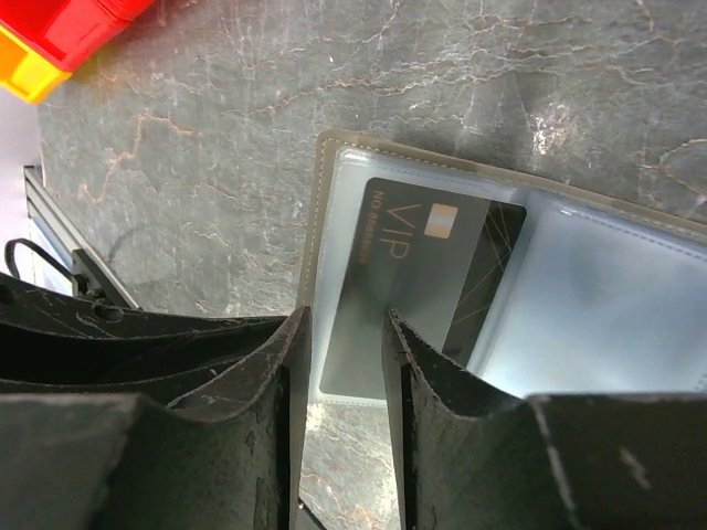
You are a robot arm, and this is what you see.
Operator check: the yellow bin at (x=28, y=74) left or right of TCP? Left.
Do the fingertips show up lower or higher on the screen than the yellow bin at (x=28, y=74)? Lower.
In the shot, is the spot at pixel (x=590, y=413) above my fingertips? No.
